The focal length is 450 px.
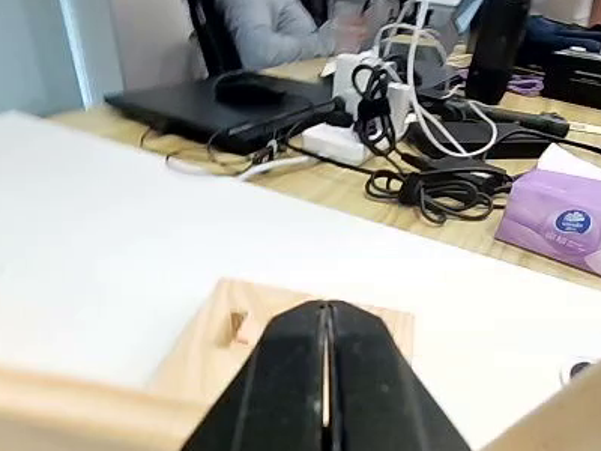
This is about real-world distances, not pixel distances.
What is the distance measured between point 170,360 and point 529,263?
0.333m

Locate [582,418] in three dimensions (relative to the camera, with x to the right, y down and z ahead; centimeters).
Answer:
(5.3, 3.6, 7.9)

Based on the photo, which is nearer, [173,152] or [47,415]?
[47,415]

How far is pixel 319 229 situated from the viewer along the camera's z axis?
1.413 ft

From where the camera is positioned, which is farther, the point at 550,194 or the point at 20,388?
the point at 550,194

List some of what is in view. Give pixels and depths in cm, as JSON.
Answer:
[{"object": "crossbar", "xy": [12, 411], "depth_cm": 8.9}]

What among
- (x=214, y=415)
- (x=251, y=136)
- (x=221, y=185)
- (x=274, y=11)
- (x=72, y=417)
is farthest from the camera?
(x=274, y=11)

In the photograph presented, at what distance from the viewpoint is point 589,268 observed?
40.5cm

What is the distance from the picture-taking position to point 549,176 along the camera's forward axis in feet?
1.393

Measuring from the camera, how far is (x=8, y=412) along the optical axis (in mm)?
89

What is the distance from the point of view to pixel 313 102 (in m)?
0.737

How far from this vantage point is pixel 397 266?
37.9 centimetres

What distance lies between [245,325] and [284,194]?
0.261 m

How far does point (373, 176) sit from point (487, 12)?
582 millimetres

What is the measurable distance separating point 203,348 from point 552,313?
258 millimetres

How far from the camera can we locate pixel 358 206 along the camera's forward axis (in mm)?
499

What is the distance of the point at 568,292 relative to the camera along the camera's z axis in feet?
1.166

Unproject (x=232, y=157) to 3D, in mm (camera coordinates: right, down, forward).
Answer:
(-85, -83, 591)
